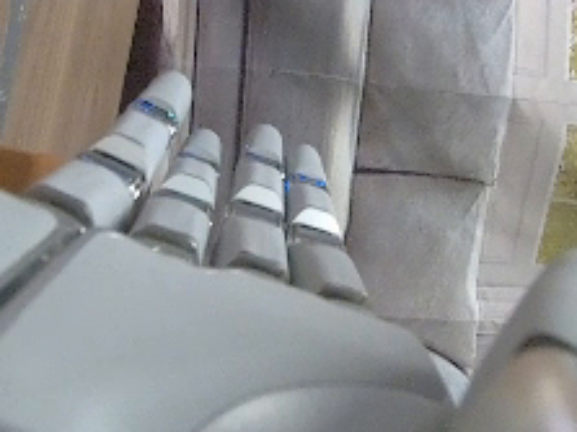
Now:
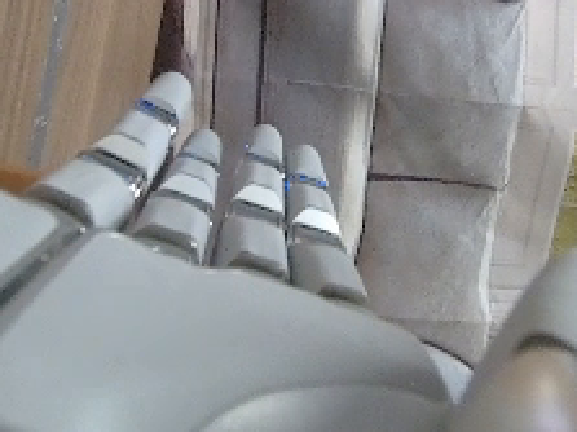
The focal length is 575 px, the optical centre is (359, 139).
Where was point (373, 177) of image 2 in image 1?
[359, 170]
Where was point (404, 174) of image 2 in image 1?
[391, 168]
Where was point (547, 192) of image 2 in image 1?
[537, 187]
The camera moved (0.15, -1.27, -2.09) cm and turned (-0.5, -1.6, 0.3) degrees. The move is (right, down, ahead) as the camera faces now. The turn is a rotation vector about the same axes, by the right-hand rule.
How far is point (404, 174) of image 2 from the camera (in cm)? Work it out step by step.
In image 1: (391, 168)
Lens distortion: small
With the camera's turn undone = (391, 168) rotated by (0.5, 1.6, -0.3) degrees = (407, 163)
Parallax in y = 163 − 174 = -11 px
Pixels from centre = 163 − 139 = 24 px
Depth = (focal length × move down − pixels from centre × move ahead) ÷ parallax = (575 × (-1.27) − 24 × (-2.09)) ÷ (-11) = (-730.25 − (-50.16)) ÷ (-11) = -680.09 ÷ (-11) = 61.8 cm
